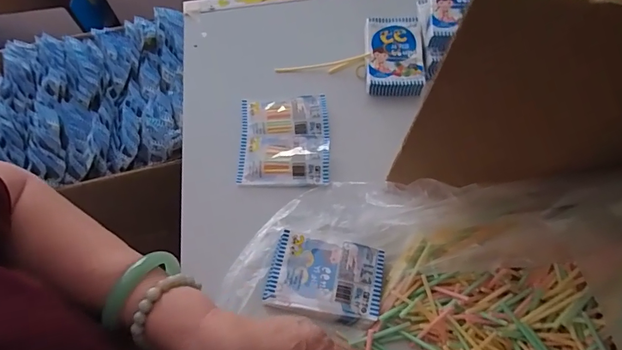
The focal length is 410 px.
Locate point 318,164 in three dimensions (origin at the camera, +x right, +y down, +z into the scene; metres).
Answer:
(0.009, -0.011, 0.455)

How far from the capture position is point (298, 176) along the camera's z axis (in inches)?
17.98

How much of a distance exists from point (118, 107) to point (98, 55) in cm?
10.4

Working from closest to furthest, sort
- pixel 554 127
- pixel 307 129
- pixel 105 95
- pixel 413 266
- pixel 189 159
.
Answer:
pixel 554 127
pixel 413 266
pixel 307 129
pixel 189 159
pixel 105 95

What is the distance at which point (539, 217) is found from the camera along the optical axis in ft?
1.119

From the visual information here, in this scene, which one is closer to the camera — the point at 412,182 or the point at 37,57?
the point at 412,182

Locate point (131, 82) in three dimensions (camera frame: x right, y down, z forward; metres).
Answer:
(-0.289, -0.150, 0.655)

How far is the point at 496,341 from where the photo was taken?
0.356 meters

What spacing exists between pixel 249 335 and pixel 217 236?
11.20 inches

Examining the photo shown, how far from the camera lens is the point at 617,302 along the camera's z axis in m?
0.318

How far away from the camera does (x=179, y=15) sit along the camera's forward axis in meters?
0.668

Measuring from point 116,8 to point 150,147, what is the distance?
1.703 feet

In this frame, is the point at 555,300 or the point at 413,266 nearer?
the point at 555,300

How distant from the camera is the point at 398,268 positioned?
397mm

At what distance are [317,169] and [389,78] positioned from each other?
14.8 centimetres

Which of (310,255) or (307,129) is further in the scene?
(307,129)

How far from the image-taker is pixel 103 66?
663 mm

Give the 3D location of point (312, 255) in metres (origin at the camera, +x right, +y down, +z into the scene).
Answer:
(0.001, 0.080, 0.404)

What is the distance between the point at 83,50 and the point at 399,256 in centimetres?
60.4

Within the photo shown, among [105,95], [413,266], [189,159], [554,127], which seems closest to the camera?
[554,127]

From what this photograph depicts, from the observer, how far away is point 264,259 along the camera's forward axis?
41.3 centimetres

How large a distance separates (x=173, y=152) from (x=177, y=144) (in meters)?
0.023

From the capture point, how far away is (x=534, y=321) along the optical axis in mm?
338
